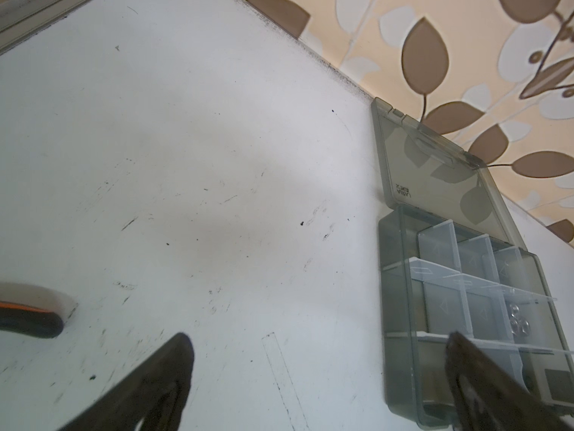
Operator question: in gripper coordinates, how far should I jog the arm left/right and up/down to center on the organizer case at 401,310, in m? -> You'd move 0.083 m right and 0.119 m down.
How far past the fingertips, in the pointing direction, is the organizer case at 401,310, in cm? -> About 12.1 cm along the axis.
